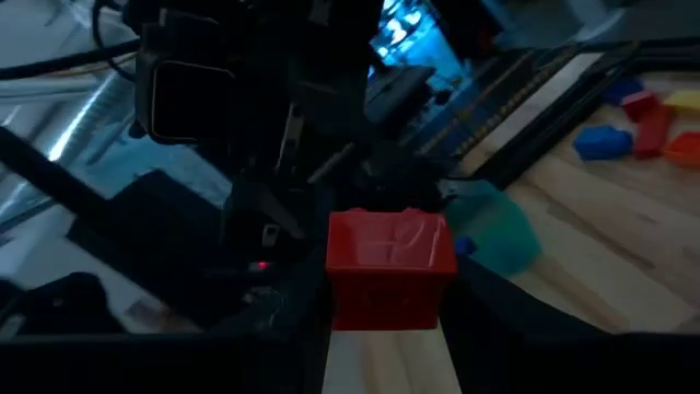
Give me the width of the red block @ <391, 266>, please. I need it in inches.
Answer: About 1.2 inches.
